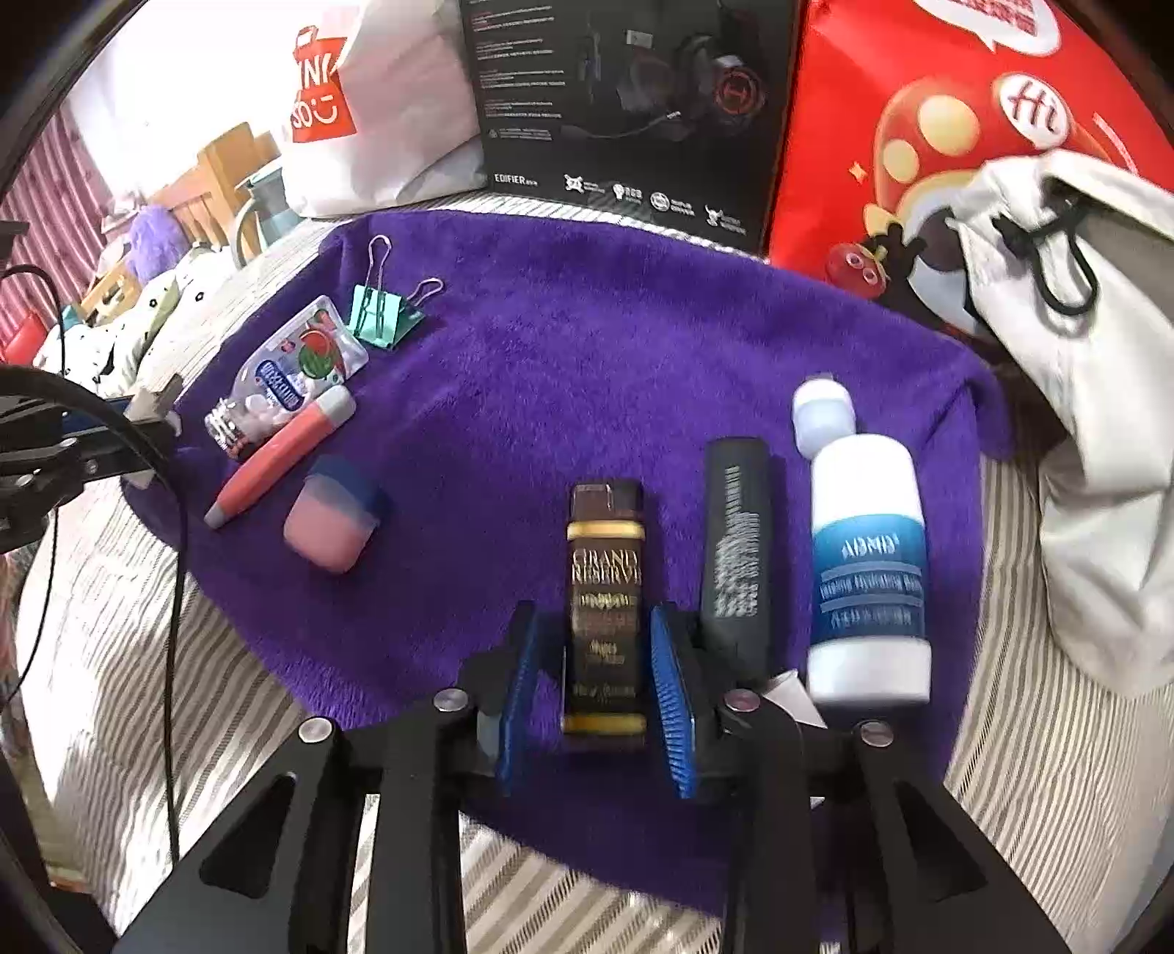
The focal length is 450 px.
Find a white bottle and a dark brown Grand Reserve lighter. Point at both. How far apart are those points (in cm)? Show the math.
White bottle: at (870, 654), depth ≈ 8.7 cm
Dark brown Grand Reserve lighter: at (605, 531), depth ≈ 13.2 cm
Difference in the image plane ≈ 6.7 cm
Depth difference = 13.2 - 8.7 = 4.5 cm
Total distance = sqrt(difference in the image plane^2 + depth difference^2) = sqrt(6.7^2 + 4.5^2) = 8.1 cm
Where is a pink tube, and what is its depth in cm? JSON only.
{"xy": [332, 409], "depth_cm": 16.5}
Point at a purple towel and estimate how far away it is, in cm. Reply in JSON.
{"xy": [572, 352], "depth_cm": 18.2}
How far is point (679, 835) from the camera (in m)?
0.10
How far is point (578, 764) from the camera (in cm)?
10.9
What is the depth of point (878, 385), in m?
0.15
